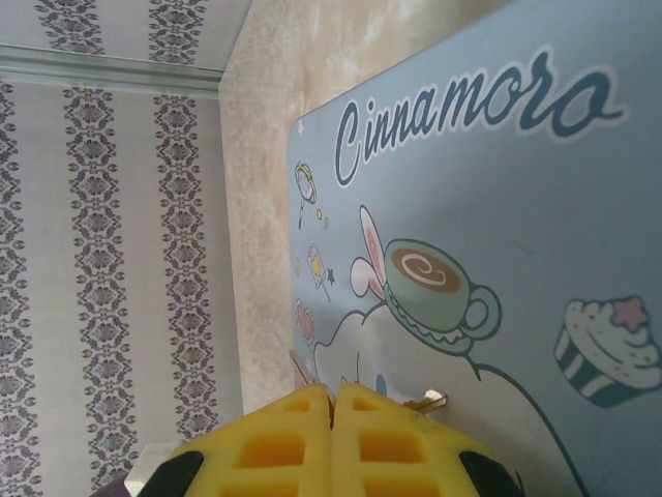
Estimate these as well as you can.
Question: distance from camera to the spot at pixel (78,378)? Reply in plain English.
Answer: The depth of the spot at pixel (78,378) is 63.5 cm.

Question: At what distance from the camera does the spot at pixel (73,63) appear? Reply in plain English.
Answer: In this image, the depth of the spot at pixel (73,63) is roughly 62.5 cm.

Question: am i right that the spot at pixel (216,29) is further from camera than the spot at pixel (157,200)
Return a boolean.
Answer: false

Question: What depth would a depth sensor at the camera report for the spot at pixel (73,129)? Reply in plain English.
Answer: Along the camera's viewing axis, the spot at pixel (73,129) is 64.3 cm out.

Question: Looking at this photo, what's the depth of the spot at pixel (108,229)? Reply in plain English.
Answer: Looking through the camera, the spot at pixel (108,229) is about 66.0 cm away.

